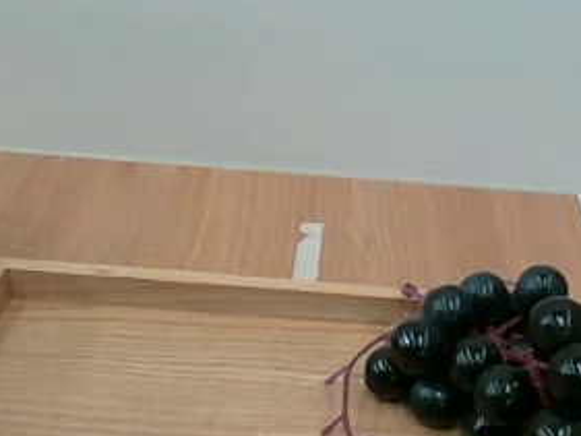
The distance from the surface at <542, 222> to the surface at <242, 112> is 18.2 cm.
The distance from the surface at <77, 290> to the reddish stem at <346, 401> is 13.1 cm.
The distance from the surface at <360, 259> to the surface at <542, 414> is 18.0 cm.
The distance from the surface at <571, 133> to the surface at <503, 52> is 6.4 cm.
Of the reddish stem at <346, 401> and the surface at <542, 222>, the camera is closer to the reddish stem at <346, 401>.
